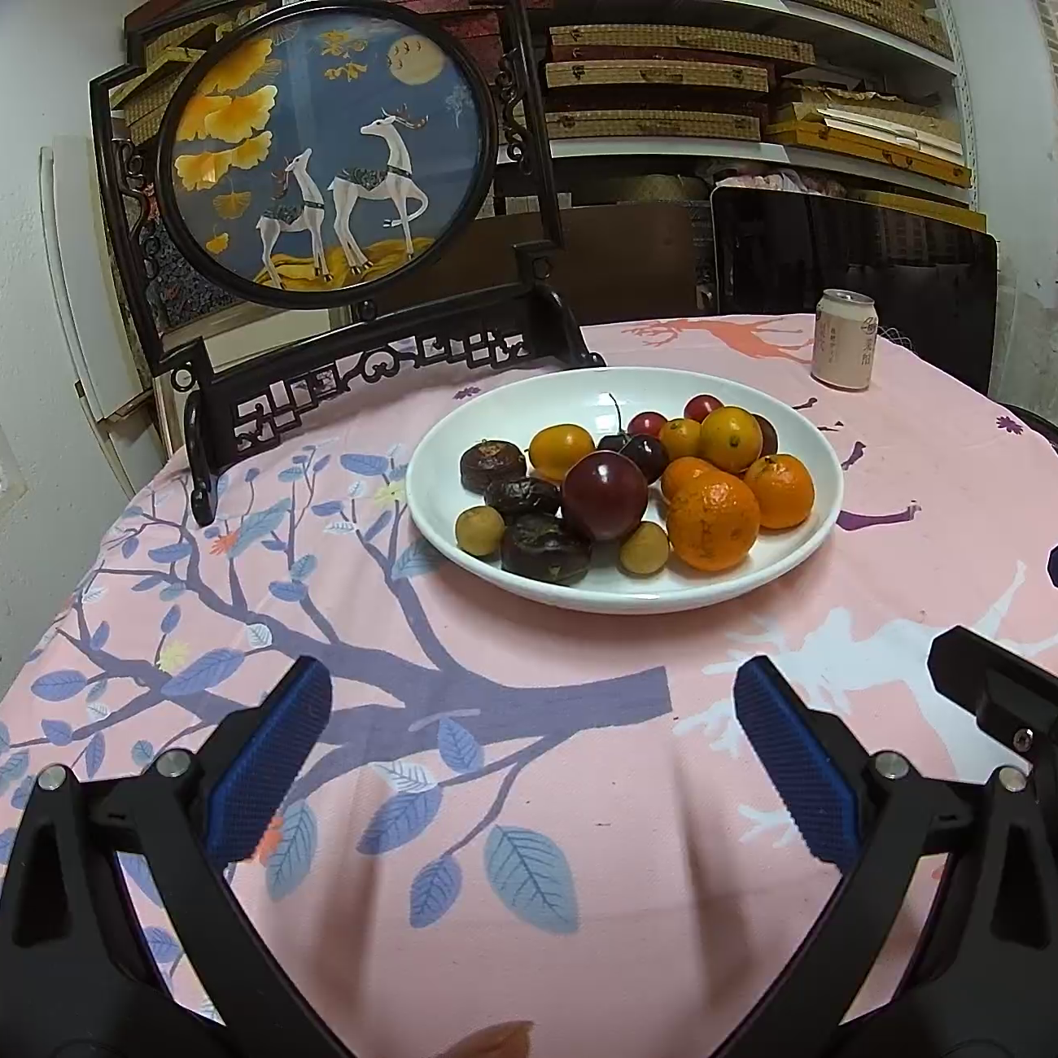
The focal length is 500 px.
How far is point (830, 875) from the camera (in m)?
0.111
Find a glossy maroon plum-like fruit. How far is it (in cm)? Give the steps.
Position in the image: (605, 490)
Opposite edges: (583, 533), (626, 457)
Span in the image = sqrt((626 - 583)^2 + (533 - 457)^2) = 87 px
Real span: about 3.9 cm
Depth = focal length * real span / span in the image = 500 * 3.9 / 87 = 22.4 cm
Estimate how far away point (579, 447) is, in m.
0.292
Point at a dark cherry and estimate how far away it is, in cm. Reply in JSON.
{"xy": [641, 446], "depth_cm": 26.9}
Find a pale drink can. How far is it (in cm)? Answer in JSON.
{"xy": [845, 317], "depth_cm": 36.5}
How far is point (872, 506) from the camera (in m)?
0.259
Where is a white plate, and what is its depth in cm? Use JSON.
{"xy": [514, 413], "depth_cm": 36.3}
